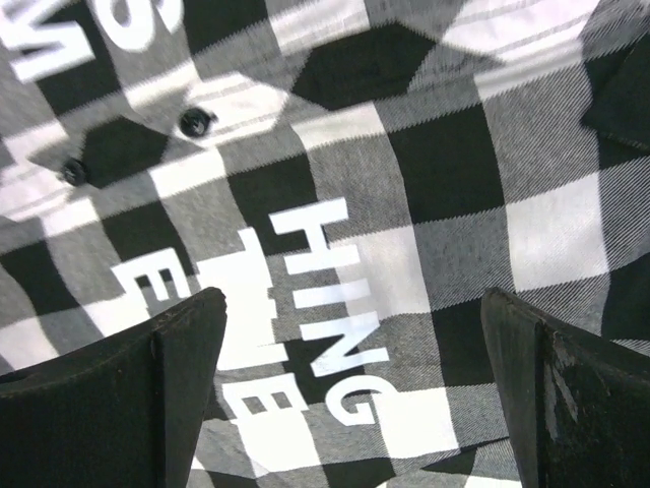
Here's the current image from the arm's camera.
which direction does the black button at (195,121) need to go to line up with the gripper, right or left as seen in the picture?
right
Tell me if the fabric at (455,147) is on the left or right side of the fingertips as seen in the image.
right
